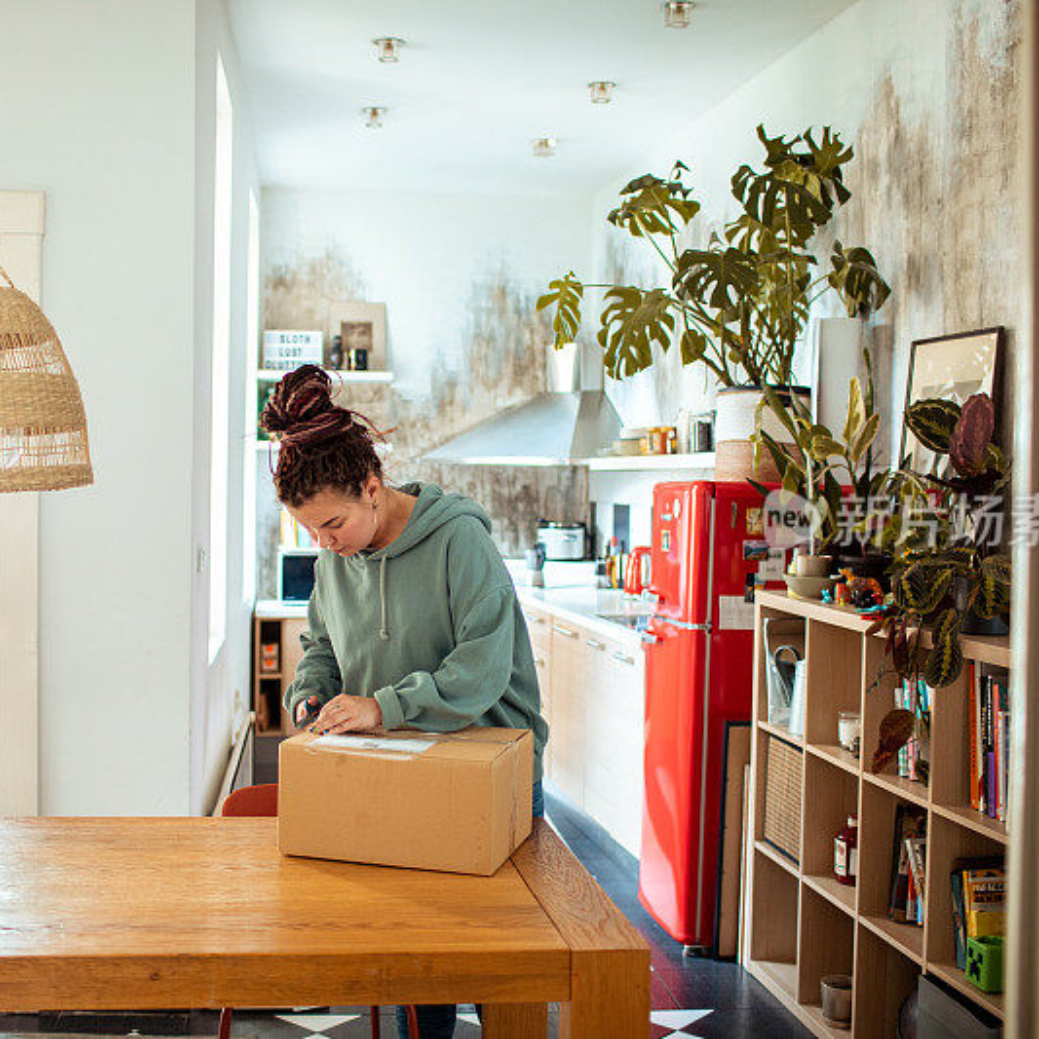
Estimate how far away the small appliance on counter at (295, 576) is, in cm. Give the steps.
Edge pixels: (298, 549), (298, 602)
Actual span ≈ 29.2 cm
Apparent span = 602 - 549 = 53 px
Focal length ≈ 1160 px
Distance = focal length * actual span / apparent span = 1160 * 29.2 / 53 = 639.1 cm
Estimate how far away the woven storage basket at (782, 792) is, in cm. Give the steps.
Edge pixels: (783, 741), (780, 853)
Actual span ≈ 32.5 cm
Apparent span = sqrt((783 - 780)^2 + (853 - 741)^2) = 112 px
Distance = focal length * actual span / apparent span = 1160 * 32.5 / 112 = 336.6 cm
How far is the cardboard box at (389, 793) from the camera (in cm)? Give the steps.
Edge pixels: (276, 802), (532, 802)
Actual span ≈ 38.5 cm
Apparent span = 532 - 276 = 256 px
Distance = focal length * actual span / apparent span = 1160 * 38.5 / 256 = 174.5 cm
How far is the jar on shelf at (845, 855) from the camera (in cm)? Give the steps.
Edge pixels: (848, 816), (848, 885)
Actual span ≈ 18.0 cm
Apparent span = 885 - 816 = 69 px
Distance = focal length * actual span / apparent span = 1160 * 18.0 / 69 = 302.6 cm
